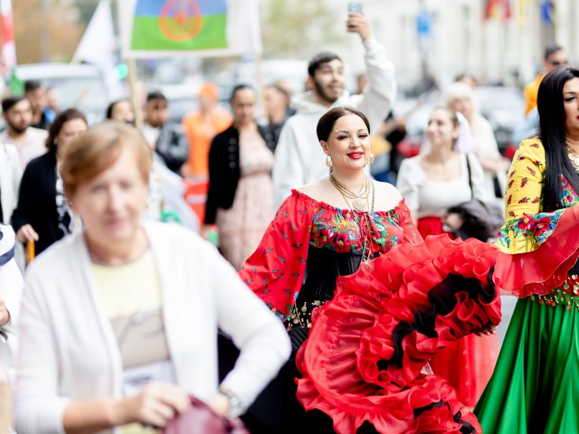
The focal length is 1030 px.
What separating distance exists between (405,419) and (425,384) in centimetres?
18

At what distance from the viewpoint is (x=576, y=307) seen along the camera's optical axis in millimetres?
4894

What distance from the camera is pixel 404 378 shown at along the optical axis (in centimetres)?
446

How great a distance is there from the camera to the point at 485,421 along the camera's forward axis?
5008mm

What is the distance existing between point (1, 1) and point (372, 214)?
11620 mm

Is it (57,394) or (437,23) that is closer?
(57,394)

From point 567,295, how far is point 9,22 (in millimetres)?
12373

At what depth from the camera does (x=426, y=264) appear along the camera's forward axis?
4466 mm

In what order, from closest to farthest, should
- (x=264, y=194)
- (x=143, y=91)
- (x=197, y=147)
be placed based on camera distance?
(x=264, y=194) → (x=197, y=147) → (x=143, y=91)

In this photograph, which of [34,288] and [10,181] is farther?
[10,181]

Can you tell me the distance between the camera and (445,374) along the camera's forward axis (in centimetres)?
519

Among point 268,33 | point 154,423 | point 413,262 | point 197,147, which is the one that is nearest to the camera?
point 154,423

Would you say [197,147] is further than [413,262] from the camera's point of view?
Yes

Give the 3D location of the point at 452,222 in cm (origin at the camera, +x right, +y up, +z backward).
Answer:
(117, -4, -738)

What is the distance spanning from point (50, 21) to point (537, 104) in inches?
2050

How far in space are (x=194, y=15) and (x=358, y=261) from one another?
605cm

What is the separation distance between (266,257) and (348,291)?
1.83 ft

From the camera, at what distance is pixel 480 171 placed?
25.7ft

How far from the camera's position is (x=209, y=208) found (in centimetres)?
917

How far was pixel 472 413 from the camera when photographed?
4.80 m

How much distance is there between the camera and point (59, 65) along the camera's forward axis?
19.5 meters

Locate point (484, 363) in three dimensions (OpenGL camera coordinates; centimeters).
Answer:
(101, -76, -532)

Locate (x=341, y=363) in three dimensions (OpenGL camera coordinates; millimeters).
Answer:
(227, -643, -4522)
